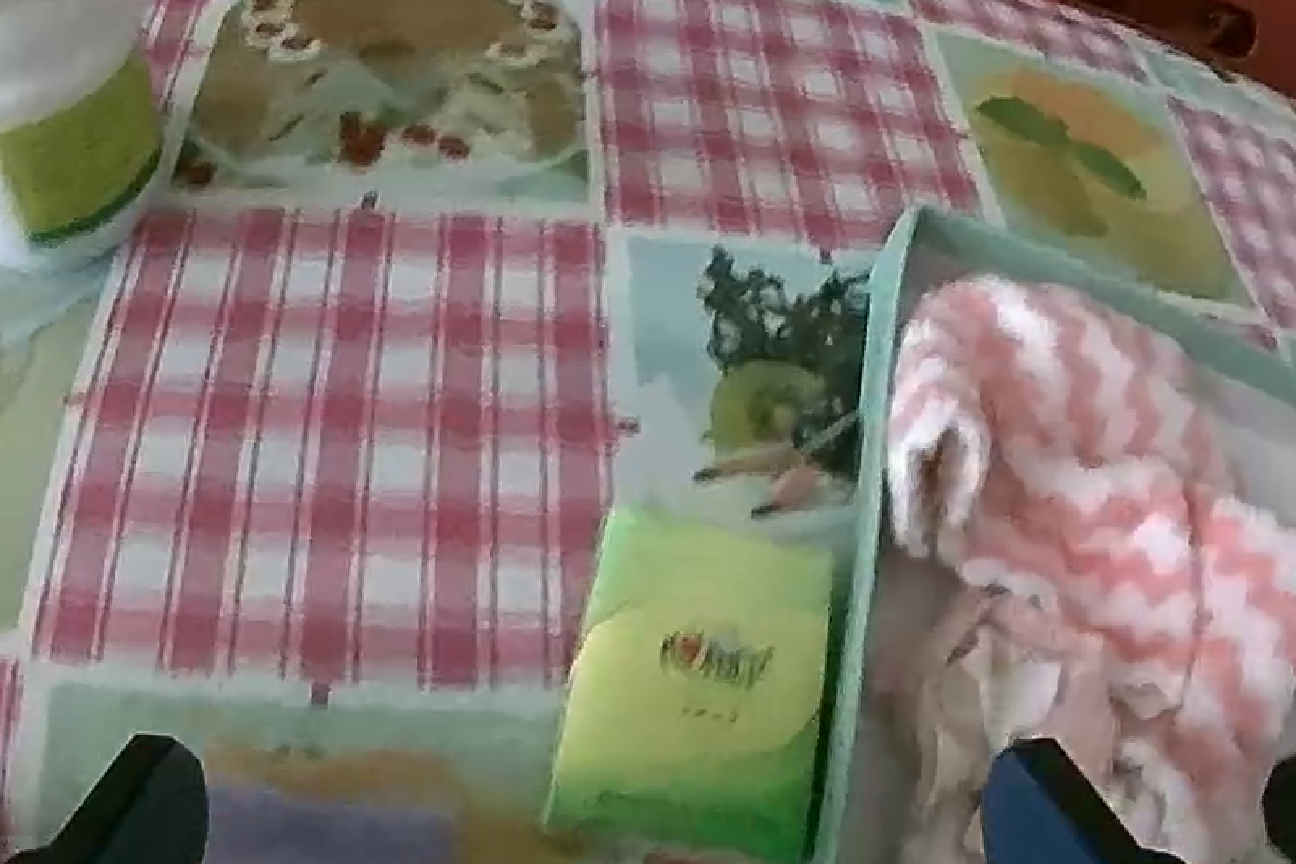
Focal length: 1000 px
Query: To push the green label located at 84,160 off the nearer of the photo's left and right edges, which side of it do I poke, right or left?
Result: right
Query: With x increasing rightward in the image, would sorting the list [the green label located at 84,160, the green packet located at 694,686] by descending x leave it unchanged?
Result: no
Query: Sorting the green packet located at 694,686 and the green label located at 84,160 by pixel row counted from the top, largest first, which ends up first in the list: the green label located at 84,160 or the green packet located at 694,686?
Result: the green packet
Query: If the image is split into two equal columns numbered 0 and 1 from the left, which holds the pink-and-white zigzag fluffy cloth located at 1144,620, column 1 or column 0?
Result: column 1
